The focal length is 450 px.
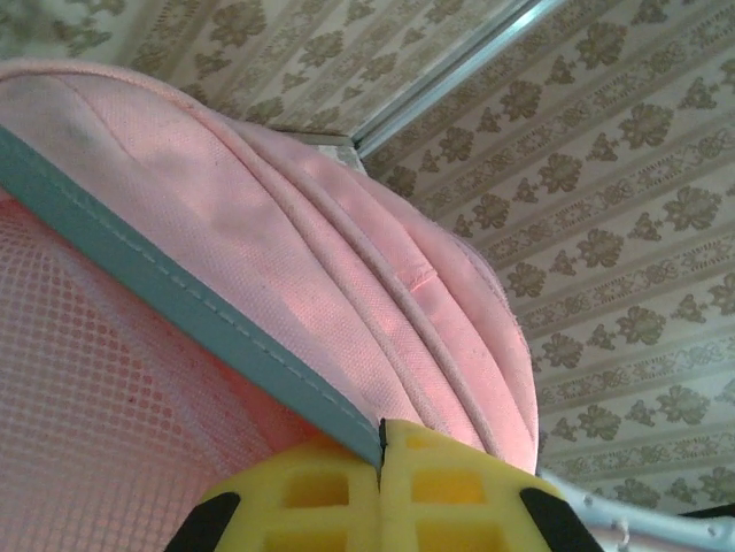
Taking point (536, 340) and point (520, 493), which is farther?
point (536, 340)

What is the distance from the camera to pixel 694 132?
2.085 ft

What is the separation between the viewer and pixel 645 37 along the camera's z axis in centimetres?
64.2

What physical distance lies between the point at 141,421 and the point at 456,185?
80.3 centimetres

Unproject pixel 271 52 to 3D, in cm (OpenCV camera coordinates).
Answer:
(-12.4, -27.9, 55.3)

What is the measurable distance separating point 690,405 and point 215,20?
85.6 cm

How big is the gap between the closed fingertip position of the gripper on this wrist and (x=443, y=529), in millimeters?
36

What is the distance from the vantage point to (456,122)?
2.705 ft

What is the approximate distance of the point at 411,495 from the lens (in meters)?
0.068

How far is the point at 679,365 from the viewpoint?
27.68 inches

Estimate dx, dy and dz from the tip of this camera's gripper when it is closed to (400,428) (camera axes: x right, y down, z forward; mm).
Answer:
(4, -6, -10)

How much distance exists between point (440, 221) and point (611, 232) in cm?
30.3

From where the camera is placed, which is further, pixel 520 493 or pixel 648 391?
pixel 648 391

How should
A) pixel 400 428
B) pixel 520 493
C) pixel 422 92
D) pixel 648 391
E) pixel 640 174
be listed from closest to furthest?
pixel 520 493, pixel 400 428, pixel 640 174, pixel 648 391, pixel 422 92

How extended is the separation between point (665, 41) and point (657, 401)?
552 mm

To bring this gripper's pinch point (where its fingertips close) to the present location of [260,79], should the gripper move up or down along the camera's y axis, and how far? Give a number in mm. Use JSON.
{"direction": "up", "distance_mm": 298}

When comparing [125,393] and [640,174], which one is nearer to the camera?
[125,393]

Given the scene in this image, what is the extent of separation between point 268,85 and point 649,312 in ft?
2.223

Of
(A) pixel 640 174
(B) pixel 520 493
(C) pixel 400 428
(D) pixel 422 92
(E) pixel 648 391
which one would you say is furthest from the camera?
(D) pixel 422 92

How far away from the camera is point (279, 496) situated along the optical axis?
2.59 inches

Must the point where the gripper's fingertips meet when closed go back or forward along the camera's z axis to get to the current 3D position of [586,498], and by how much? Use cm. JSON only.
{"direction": "forward", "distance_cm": 17.0}

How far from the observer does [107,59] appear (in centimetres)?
44.6

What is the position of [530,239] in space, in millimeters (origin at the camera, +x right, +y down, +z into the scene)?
(281, -66, 793)

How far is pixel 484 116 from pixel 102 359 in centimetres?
80.1

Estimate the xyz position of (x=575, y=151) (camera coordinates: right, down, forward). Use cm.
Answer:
(33.3, -20.4, 72.4)

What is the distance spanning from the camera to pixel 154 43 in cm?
45.3

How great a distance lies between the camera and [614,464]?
30.95 inches
